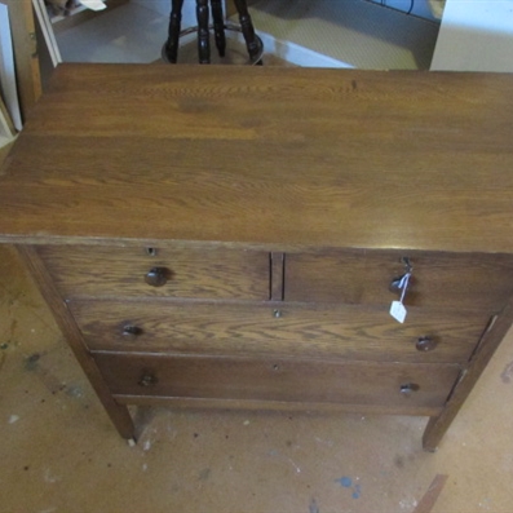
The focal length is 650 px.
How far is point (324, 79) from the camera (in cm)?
152.5
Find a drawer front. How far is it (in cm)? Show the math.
Location: (278, 331)
Opposite edges: (76, 319), (480, 335)
Span in pixels = √((480 − 76)² + (335 − 319)²) = 404 px
Physical span ≈ 87.2 cm
Depth = focal length × physical span / span in pixels = 650 × 87.2 / 404 = 140.3 cm
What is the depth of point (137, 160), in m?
1.31
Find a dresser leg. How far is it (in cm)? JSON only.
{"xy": [483, 354], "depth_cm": 142.8}
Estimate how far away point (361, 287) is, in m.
1.27
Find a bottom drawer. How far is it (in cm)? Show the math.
Location: (279, 381)
Opposite edges: (104, 374), (450, 387)
Span in pixels = √((450 − 104)² + (387 − 374)²) = 346 px
Physical span ≈ 84.4 cm
Depth = focal length × physical span / span in pixels = 650 × 84.4 / 346 = 158.6 cm
